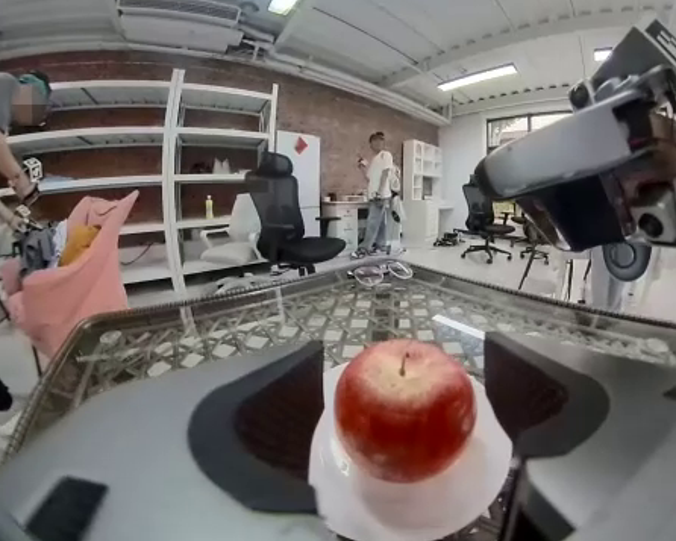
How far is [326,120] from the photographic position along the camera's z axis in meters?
2.567

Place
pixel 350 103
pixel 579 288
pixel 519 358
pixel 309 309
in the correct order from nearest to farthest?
1. pixel 519 358
2. pixel 309 309
3. pixel 579 288
4. pixel 350 103

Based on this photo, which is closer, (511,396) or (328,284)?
(511,396)

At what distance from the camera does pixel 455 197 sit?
3.874 m

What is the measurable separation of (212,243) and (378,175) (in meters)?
1.795

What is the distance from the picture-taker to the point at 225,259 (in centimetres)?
157.8

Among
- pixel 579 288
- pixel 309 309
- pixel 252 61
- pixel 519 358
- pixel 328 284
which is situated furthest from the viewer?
pixel 252 61

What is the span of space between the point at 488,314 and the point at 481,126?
4.525 m

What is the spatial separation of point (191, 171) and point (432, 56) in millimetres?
2998

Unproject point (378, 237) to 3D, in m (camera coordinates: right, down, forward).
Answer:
(0.489, -0.409, 2.773)

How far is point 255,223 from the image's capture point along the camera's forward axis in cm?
185.4

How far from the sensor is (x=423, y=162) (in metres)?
3.453

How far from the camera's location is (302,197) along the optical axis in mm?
2203

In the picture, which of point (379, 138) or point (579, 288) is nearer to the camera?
point (579, 288)

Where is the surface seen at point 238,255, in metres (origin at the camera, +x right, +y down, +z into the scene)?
(-0.684, -0.091, 1.578)

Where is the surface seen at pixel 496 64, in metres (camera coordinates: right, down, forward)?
(1.915, -2.651, 1.739)

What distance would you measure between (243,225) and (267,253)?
52.2 centimetres

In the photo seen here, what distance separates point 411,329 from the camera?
0.287m

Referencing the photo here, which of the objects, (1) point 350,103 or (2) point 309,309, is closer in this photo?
(2) point 309,309

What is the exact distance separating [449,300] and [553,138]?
0.301 meters

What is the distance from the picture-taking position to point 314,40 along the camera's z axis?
1.853 m

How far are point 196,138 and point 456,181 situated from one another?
414.5 centimetres

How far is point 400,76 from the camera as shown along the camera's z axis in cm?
239.5
